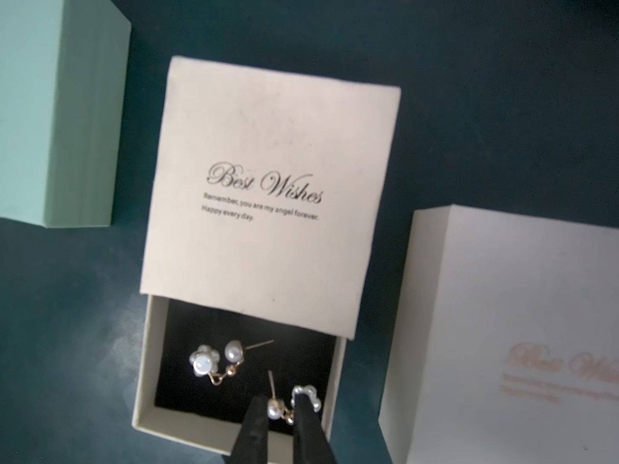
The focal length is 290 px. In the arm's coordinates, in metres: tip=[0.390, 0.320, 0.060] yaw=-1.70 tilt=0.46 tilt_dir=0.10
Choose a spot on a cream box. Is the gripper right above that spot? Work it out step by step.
Cream box: pixel (269, 154)
Going straight down, the gripper lands at: (287, 376)
Gap right in the image ≈ -0.006 m
Gap up in the image ≈ 0.084 m
Image right, in the arm's axes = (cos(yaw), sin(yaw)) = (cos(-1.70), sin(-1.70)) = (-0.129, -0.992)
Image up, in the arm's axes = (-sin(yaw), cos(yaw)) = (0.992, -0.129)
Move = gap right × image right + gap up × image up = -0.006 × (-0.129, -0.992) + 0.084 × (0.992, -0.129) = (0.084, -0.005) m
Goal = tip + move = (0.390, 0.320) + (0.084, -0.005) = (0.474, 0.315) m
Distance to move = √(0.084² + (-0.005)²) = 0.084 m
Lined up (within 0.02 m)? 0.084 ≥ 0.02, so no
